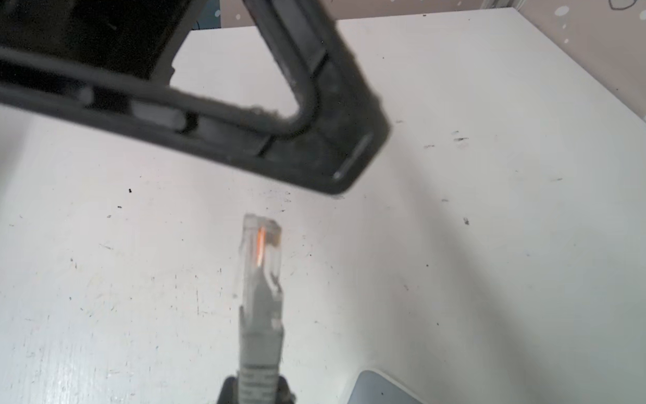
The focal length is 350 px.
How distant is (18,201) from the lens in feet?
0.857

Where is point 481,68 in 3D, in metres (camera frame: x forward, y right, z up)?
(0.478, 0.189, 0.155)

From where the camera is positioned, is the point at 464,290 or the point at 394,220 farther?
the point at 394,220

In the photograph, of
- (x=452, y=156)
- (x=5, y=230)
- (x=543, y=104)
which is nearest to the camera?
(x=5, y=230)

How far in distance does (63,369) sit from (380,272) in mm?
234

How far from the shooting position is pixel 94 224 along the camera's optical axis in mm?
263

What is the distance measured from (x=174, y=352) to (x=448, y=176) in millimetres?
280

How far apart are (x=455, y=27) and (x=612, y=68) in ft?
0.630

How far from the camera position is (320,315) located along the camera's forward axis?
26.0cm

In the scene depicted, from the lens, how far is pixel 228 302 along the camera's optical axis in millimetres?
251

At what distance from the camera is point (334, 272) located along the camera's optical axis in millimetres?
282

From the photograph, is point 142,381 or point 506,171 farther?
point 506,171

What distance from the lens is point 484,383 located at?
25.8 centimetres

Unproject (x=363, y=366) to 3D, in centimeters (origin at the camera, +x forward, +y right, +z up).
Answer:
(24.7, 2.4, -10.2)

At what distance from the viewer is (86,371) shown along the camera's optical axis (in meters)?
0.207

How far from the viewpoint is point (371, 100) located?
6.5 centimetres

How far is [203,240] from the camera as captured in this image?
27.5 centimetres

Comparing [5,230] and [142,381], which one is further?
[5,230]

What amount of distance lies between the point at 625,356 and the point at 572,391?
2.07 inches

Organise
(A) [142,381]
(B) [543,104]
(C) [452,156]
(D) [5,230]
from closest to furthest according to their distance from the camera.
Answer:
(A) [142,381], (D) [5,230], (C) [452,156], (B) [543,104]

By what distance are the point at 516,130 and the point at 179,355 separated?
389 millimetres

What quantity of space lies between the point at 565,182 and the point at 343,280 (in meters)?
0.243

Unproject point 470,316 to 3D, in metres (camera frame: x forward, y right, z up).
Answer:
(0.284, 0.103, -0.077)
